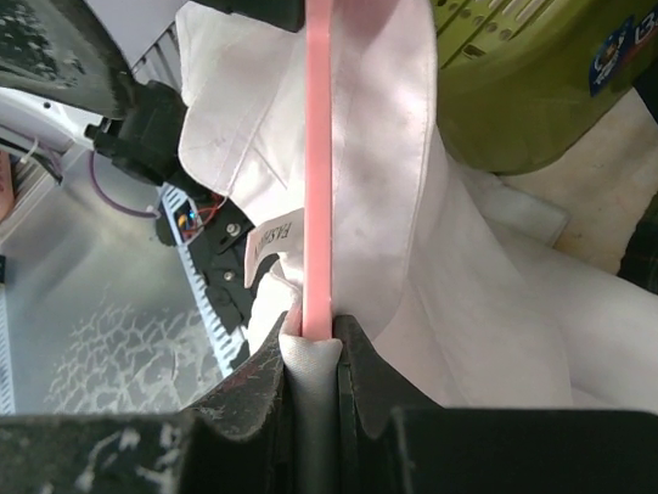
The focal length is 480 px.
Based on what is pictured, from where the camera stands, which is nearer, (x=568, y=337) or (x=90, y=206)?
(x=568, y=337)

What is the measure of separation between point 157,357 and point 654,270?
0.46 metres

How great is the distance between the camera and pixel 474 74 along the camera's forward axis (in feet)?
0.73

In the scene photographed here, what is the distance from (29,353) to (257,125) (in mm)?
650

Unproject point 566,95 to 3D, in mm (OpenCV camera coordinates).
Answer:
(138, -88, 274)

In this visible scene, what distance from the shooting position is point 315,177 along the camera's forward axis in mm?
112

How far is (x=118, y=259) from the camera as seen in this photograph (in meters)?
0.61

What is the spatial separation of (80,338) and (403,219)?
0.58 m

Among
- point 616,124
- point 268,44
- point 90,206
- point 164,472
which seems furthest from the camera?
point 90,206

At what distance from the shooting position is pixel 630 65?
11.67 inches

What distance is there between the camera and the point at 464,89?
230 mm

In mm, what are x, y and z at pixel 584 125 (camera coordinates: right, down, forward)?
(177, -84, 326)

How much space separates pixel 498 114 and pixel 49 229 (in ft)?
2.29

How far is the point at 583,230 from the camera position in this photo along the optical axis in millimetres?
332

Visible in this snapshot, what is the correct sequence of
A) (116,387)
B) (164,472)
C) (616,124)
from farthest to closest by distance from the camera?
1. (116,387)
2. (616,124)
3. (164,472)

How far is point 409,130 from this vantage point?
136 mm

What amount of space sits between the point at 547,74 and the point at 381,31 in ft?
0.50

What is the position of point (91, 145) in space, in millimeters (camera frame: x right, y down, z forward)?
(-216, -92, 434)

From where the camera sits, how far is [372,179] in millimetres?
143

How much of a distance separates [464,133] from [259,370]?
0.24 m

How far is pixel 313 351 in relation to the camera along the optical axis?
0.10 meters

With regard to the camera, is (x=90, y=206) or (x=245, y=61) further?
(x=90, y=206)
